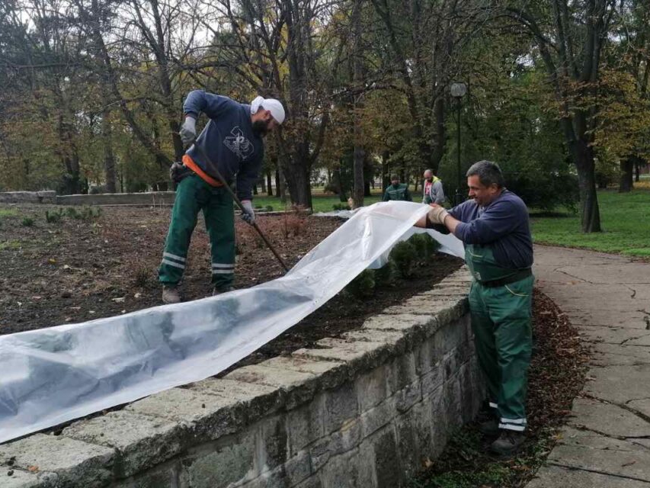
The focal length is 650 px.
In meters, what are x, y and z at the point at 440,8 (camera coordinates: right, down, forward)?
(2.76, -5.62, 15.65)

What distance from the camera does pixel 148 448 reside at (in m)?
1.85

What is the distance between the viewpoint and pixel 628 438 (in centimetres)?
365

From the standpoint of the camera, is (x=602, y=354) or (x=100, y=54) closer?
(x=602, y=354)

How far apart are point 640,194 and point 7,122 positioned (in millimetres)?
27941

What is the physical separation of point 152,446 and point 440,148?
19.5 metres

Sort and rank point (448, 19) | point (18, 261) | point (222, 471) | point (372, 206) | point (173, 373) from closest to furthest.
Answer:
point (222, 471), point (173, 373), point (372, 206), point (18, 261), point (448, 19)

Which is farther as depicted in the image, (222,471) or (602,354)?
(602,354)

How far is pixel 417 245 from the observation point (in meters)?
6.10

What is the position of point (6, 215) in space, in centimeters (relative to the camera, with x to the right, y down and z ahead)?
(-478, -43, 976)

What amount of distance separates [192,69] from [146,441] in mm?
15826

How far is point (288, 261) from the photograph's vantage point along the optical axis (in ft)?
22.2

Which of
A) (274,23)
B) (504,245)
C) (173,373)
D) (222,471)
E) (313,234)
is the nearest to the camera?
(222,471)

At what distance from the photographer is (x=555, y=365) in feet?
16.8

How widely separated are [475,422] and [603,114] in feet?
45.3

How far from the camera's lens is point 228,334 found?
10.4ft

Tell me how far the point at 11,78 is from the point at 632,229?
19783 millimetres

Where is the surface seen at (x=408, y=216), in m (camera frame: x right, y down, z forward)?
(0.57, -0.19, 4.45)

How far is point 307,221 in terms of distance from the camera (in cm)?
1154

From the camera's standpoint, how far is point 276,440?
7.62 ft

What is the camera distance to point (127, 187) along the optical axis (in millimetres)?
38739

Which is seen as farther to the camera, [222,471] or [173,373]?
[173,373]

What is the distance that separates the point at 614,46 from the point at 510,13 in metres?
3.98
